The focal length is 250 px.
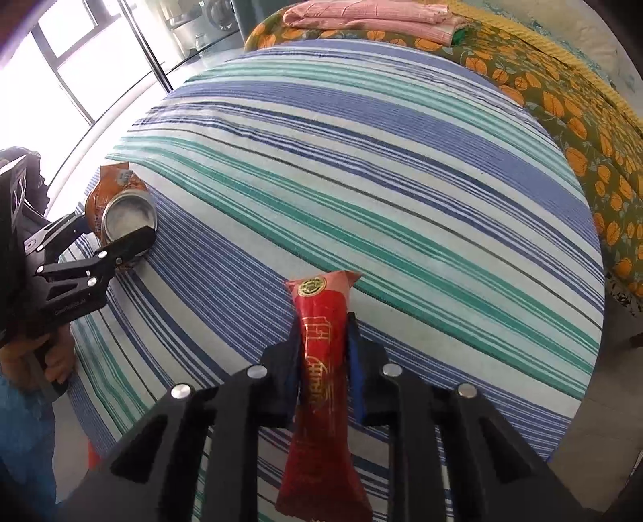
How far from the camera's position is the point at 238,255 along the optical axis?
15.5cm

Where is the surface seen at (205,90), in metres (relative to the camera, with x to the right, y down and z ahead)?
(-0.173, -0.264, 0.272)

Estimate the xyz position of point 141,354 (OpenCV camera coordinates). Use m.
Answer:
(-0.130, 0.064, 0.135)

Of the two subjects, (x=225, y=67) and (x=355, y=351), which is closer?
(x=355, y=351)

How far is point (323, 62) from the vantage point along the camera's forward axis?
0.257 m

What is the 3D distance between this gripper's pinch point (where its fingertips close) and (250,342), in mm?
42

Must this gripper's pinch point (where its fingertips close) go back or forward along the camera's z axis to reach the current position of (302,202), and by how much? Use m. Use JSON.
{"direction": "forward", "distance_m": 0.035}

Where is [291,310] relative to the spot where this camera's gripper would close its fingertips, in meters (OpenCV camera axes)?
(-0.018, -0.011, 0.008)

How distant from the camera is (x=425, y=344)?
0.396 ft

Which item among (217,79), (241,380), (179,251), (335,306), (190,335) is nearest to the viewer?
(241,380)

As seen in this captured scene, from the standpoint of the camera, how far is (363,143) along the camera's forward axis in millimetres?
181

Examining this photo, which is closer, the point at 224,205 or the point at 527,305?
the point at 527,305

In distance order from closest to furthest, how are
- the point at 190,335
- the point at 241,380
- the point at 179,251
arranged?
the point at 241,380 < the point at 190,335 < the point at 179,251

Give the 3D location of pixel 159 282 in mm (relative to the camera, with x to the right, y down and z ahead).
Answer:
(-120, 12, 156)

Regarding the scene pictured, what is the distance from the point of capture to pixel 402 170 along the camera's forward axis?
6.55 inches

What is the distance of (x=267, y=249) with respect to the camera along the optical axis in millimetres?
154

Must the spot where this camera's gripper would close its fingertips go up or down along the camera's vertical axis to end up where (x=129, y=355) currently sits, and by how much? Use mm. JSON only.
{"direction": "down", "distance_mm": 31}

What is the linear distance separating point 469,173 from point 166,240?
245 mm

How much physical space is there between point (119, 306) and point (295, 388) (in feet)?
0.574

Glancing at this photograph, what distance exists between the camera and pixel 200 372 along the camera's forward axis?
12.8cm

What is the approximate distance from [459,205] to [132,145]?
41.0 centimetres

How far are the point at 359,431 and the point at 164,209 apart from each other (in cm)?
22.4

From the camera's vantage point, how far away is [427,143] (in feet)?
0.573

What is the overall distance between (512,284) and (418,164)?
0.110 m

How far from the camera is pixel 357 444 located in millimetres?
104

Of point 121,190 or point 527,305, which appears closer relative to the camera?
point 527,305

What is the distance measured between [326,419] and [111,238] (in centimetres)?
18.9
